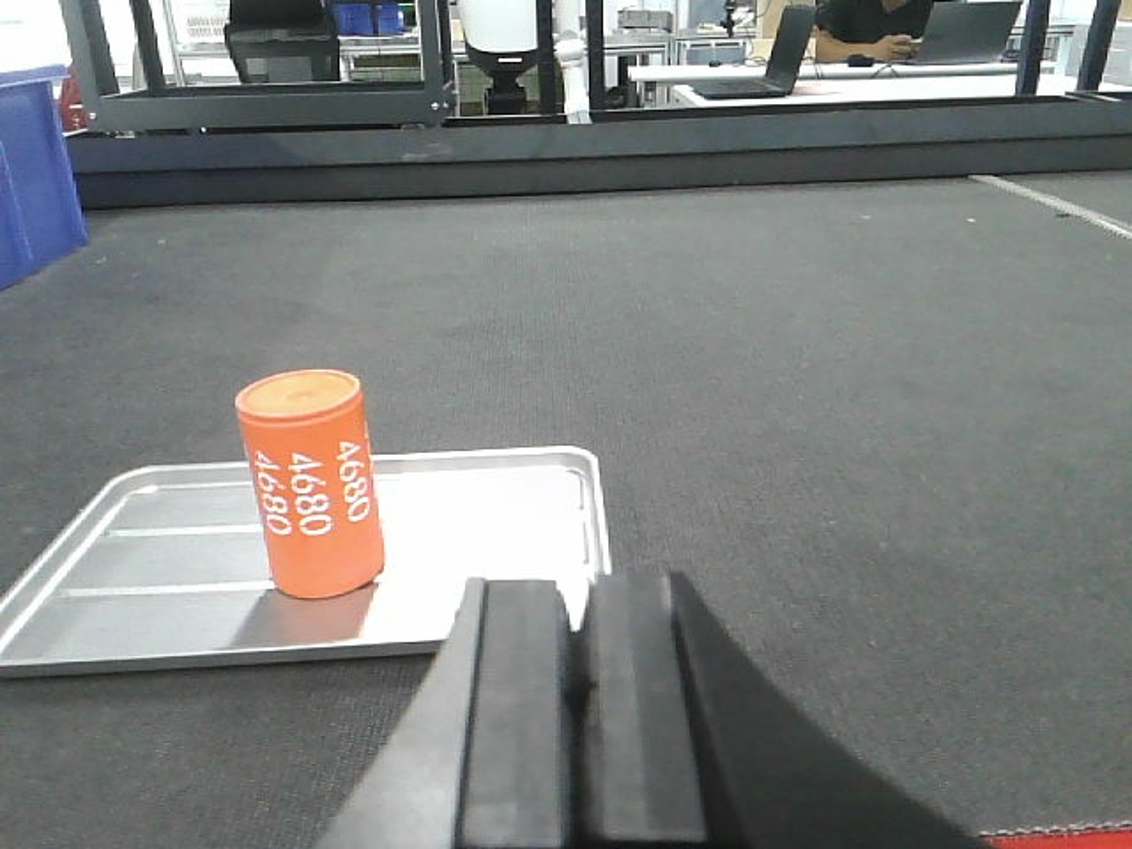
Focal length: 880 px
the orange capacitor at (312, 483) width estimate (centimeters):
4.3
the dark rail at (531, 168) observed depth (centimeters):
101.8
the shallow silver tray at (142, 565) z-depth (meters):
0.372
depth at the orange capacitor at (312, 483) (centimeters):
32.5
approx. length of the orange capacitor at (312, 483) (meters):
0.090
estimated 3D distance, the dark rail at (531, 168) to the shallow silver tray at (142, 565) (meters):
0.740
